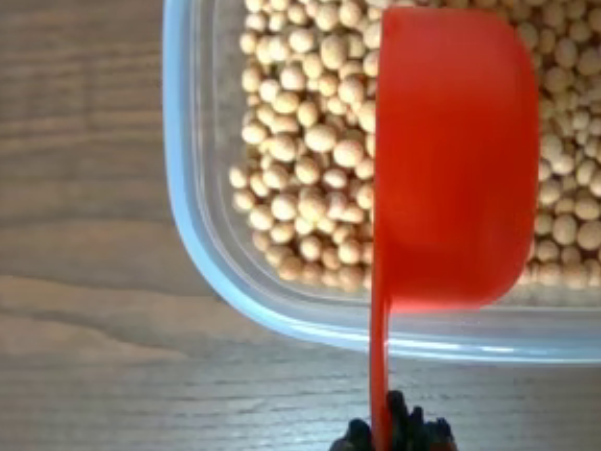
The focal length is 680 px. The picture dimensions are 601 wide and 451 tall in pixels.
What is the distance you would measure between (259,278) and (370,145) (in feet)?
0.143

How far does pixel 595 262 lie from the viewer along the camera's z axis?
0.168m

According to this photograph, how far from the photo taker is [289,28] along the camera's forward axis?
7.00 inches

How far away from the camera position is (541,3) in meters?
0.165

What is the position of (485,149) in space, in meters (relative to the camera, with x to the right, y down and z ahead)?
(0.029, -0.012, 0.103)

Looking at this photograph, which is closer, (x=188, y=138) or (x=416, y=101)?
(x=416, y=101)

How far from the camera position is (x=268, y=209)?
0.571 ft

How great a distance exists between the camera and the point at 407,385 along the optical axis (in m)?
0.227

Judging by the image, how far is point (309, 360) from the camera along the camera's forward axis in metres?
0.236

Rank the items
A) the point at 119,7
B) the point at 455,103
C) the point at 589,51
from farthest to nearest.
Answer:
1. the point at 119,7
2. the point at 589,51
3. the point at 455,103

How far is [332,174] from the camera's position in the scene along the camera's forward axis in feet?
0.568

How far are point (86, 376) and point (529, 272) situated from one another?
0.171m

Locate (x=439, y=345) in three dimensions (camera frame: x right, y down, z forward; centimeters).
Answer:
(3.2, 2.8, 15.4)

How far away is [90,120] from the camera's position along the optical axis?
253mm

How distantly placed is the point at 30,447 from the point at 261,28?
18.9 cm

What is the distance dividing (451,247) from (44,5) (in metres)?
0.207

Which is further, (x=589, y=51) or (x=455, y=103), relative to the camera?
(x=589, y=51)

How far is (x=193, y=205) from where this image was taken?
0.166 metres

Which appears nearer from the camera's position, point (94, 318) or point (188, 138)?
point (188, 138)

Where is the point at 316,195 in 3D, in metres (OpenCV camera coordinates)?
(0.004, -0.008, 0.173)

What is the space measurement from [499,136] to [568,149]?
3.09 inches

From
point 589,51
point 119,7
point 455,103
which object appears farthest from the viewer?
point 119,7

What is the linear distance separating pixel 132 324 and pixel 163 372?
0.069 feet
